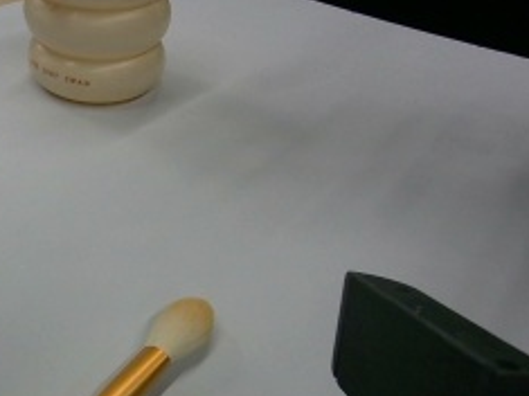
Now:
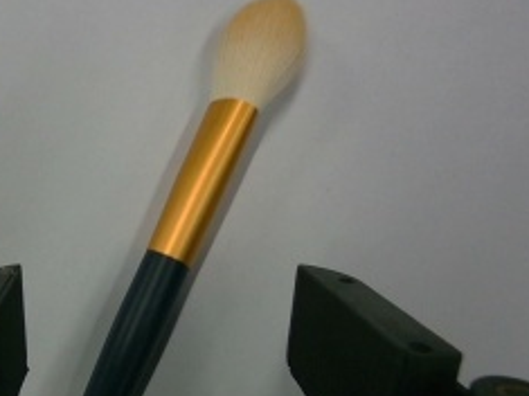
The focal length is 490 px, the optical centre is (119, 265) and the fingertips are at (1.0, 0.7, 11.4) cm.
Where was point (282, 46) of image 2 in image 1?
[194, 325]
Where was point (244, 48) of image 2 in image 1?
[170, 320]
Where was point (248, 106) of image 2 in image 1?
[164, 354]
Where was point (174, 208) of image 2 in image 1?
out of view
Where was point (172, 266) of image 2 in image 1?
out of view
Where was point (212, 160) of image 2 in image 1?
[131, 381]
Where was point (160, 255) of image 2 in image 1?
out of view
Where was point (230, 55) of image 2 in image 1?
[162, 322]
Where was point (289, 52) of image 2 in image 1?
[198, 329]
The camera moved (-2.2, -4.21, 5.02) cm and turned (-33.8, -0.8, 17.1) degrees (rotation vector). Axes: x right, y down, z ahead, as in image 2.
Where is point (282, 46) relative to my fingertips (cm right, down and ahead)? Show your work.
Match in image 1: (194, 325)
Lens distortion: small
Without the rotation = (194, 325) rotated by (33.8, 0.8, -17.1) degrees = (179, -9)
Shift in x = 179 - 282 = -103 px
Pixels from centre = 179 - 119 = 60 px
Depth = (focal length * move right - pixels from centre * move ahead) / shift = (490 * (-2.2) - 60 * 5.02) / (-103) = (-1078 - 301.2) / (-103) = -1379.2 / (-103) = 13.4 cm
Right of the camera = (x - centre x) * depth / focal length = (282 - 119) * 13.4 / 490 = 4.5 cm
Down from the camera = (y - centre y) * depth / focal length = (46 - 265) * 13.4 / 490 = -6.0 cm
From the fingertips = (right, down, depth) - fingertips = (4.5, -6.0, 13.4) - (1.0, 0.7, 11.4) = (3.5, -6.7, 2.0) cm
Between the fingers? no
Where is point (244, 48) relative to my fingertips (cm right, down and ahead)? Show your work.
Match in image 1: (170, 320)
Lens distortion: small
Without the rotation = (170, 320) rotated by (33.8, 0.8, -17.1) degrees = (152, -7)
Shift in x = 152 - 244 = -92 px
Pixels from centre = 152 - 119 = 33 px
Depth = (focal length * move right - pixels from centre * move ahead) / shift = (490 * (-2.2) - 33 * 5.02) / (-92) = (-1078 - 165.66) / (-92) = -1243.66 / (-92) = 13.5 cm
Right of the camera = (x - centre x) * depth / focal length = (244 - 119) * 13.5 / 490 = 3.4 cm
Down from the camera = (y - centre y) * depth / focal length = (48 - 265) * 13.5 / 490 = -6.0 cm
From the fingertips = (right, down, depth) - fingertips = (3.4, -6.0, 13.5) - (1.0, 0.7, 11.4) = (2.4, -6.7, 2.1) cm
Between the fingers? no
